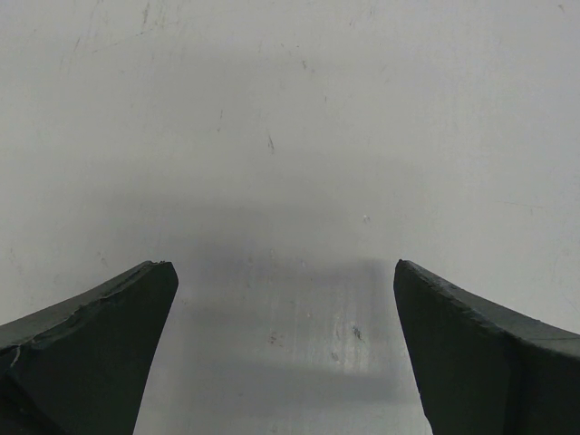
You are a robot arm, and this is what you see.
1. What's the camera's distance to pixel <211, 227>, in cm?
19.2 centimeters
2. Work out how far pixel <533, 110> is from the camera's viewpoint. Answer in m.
0.216 meters
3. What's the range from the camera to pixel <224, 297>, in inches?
7.1 inches
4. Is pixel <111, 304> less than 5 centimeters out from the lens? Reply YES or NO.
NO
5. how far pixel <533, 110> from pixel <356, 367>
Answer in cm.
16.8 centimeters
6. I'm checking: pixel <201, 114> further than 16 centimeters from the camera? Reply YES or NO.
YES
